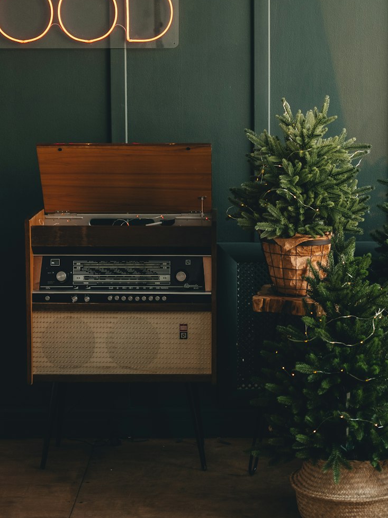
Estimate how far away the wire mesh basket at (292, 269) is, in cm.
288.3
